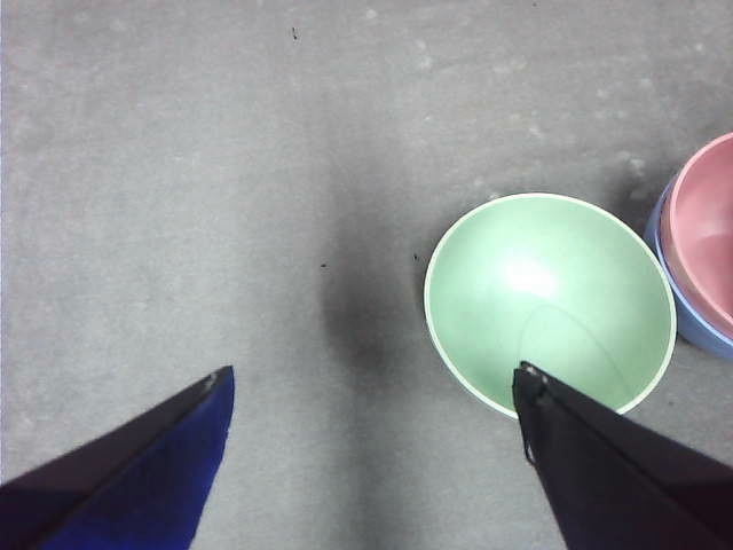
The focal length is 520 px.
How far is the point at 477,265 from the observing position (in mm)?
379

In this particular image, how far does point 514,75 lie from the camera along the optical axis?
48.6 centimetres

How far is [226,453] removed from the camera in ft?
1.190

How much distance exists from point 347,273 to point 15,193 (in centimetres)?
30.2

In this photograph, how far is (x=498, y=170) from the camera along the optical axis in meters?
0.445

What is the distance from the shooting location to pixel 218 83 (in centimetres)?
49.6

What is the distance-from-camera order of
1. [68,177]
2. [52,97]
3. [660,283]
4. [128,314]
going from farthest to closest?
[52,97] > [68,177] > [128,314] > [660,283]

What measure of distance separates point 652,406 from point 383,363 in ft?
0.620

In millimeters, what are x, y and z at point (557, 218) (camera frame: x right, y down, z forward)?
(125, -39, 357)

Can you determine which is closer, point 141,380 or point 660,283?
point 660,283

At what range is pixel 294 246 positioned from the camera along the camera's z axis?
1.389 feet

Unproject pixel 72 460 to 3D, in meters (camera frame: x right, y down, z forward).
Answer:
(-0.049, 0.030, 0.085)

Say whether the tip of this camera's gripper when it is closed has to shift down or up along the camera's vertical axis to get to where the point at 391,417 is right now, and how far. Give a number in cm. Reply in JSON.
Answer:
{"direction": "down", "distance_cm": 7.3}

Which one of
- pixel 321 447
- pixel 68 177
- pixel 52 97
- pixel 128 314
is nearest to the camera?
pixel 321 447

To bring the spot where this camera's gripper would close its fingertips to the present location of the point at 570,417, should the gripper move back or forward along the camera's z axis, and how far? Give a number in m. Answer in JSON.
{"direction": "back", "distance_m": 0.031}

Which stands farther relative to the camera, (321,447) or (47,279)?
(47,279)

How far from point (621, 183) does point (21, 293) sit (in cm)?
49.5

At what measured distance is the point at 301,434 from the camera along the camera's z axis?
365 millimetres

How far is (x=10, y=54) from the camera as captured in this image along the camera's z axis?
52.3 cm

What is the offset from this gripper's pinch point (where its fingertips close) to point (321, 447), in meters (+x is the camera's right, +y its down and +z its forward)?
(-0.037, 0.092, 0.229)

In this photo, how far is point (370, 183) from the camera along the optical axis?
1.459 feet

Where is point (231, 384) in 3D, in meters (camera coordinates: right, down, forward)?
(-0.035, 0.027, 0.127)

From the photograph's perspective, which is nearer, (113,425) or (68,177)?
(113,425)

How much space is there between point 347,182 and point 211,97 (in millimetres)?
161

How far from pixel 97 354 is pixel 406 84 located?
1.145ft

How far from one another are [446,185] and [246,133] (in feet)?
0.609

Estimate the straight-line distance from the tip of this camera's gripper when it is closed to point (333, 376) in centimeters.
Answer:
25.4
